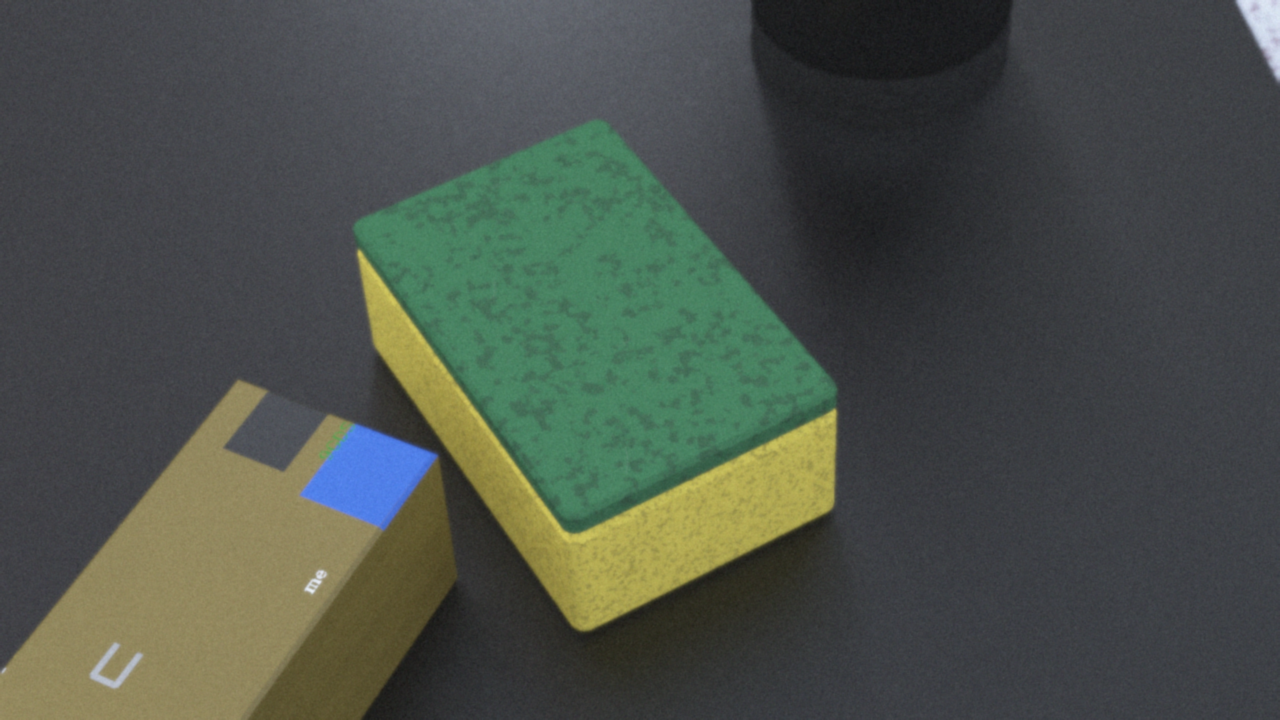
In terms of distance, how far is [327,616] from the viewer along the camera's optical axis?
42.2 cm

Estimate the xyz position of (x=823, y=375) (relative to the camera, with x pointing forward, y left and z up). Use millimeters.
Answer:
(453, -34, -3)

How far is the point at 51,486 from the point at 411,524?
0.300 ft

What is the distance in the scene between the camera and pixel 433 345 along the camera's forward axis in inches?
18.35

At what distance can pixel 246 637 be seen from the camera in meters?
0.416

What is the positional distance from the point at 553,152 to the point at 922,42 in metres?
0.091

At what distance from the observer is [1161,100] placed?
0.554 m

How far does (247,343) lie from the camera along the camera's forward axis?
0.515 meters

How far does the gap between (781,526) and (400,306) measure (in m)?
0.086

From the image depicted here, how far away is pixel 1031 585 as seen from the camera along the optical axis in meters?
0.464

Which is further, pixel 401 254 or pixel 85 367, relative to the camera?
pixel 85 367

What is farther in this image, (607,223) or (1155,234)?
(1155,234)

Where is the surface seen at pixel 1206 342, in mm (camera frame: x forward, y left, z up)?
(504, -117, 4)

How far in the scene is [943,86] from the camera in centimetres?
54.4

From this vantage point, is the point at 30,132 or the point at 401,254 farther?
the point at 30,132

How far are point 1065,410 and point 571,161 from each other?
11.2 cm

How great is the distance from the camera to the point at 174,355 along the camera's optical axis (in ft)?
1.685
